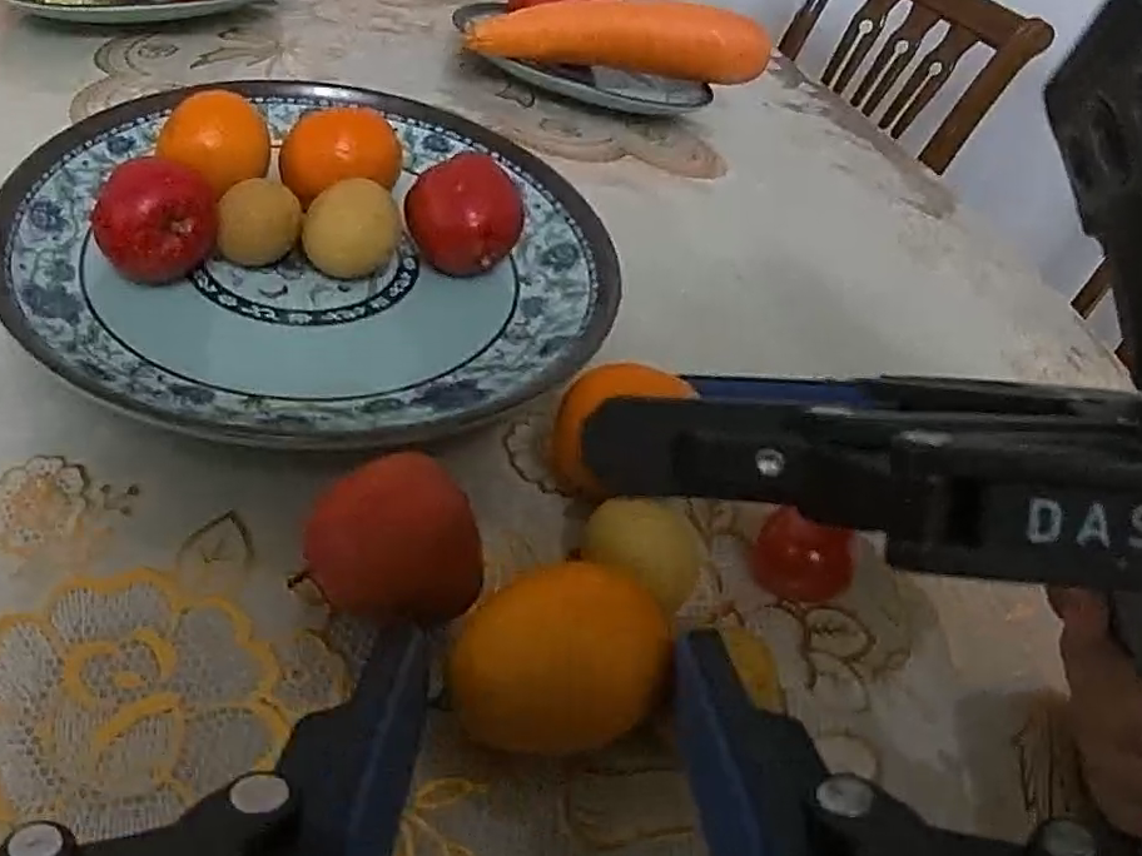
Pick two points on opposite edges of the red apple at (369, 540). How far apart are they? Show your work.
Real size ≈ 3.0 cm
Edges: (302, 546), (478, 531)
Size in pixels = √((478 − 302)² + (546 − 531)²) = 177 px
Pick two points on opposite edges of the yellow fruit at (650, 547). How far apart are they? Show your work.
Real size ≈ 2.5 cm
Edges: (595, 508), (699, 581)
Size in pixels = √((699 − 595)² + (581 − 508)²) = 127 px
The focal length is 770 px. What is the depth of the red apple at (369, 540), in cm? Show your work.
Depth = focal length × real size ÷ size in pixels = 770 × 3.0 ÷ 177 = 13.1 cm
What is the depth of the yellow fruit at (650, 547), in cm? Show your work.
Depth = focal length × real size ÷ size in pixels = 770 × 2.5 ÷ 127 = 15.2 cm
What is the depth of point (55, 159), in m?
0.180
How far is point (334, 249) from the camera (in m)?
0.184
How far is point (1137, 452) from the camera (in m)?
0.090
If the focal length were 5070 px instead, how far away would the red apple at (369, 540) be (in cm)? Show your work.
Depth = focal length × real size ÷ size in pixels = 5070 × 3.0 ÷ 177 = 85.9 cm
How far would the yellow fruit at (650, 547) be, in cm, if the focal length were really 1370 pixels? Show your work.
Depth = focal length × real size ÷ size in pixels = 1370 × 2.5 ÷ 127 = 27.0 cm
